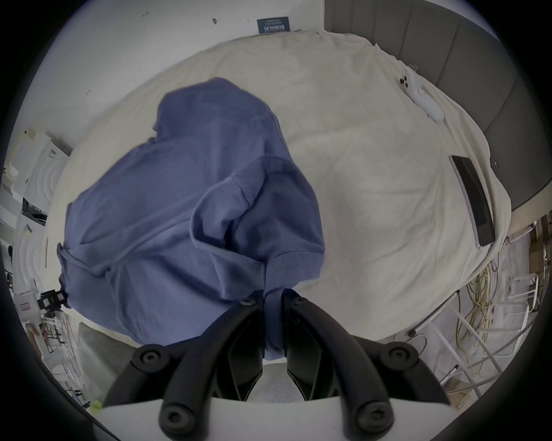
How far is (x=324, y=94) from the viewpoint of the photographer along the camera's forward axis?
194 mm

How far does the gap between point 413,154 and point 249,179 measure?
209mm

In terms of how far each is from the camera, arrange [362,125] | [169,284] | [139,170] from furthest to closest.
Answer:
[139,170]
[362,125]
[169,284]

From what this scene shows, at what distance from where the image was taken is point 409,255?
0.124 metres

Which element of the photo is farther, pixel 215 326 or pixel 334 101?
pixel 334 101

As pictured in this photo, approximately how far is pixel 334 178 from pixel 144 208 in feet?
0.821

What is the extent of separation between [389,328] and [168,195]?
0.981 feet

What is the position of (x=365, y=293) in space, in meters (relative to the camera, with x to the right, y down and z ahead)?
(0.079, 0.065, 0.123)

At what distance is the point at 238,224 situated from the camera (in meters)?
0.149

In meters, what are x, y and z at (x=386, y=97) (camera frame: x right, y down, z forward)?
(0.190, -0.213, 0.184)

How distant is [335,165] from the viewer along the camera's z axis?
0.520ft

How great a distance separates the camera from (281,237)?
134 millimetres

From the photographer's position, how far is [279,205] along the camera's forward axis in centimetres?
14.6

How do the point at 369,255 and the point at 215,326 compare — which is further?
the point at 369,255

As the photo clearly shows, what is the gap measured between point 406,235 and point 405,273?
0.125 feet

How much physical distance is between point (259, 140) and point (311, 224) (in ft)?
0.373

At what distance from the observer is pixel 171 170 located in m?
0.193

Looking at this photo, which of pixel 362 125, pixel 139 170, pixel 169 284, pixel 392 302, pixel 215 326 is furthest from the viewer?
pixel 139 170

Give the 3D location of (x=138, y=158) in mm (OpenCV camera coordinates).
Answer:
(-239, -109, 203)

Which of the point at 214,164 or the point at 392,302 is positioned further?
the point at 214,164

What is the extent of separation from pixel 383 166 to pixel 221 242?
190 millimetres

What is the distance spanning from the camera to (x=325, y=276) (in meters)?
0.131

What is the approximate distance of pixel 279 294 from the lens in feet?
0.326
